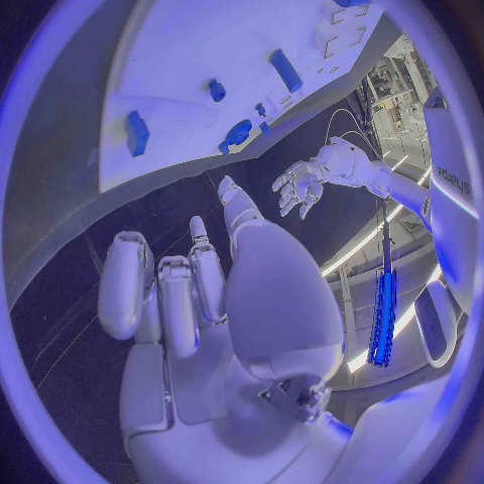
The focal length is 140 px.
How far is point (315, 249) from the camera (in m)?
1.245
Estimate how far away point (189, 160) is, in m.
0.239
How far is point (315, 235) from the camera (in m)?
1.184
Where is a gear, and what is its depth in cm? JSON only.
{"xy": [237, 134], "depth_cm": 23.5}
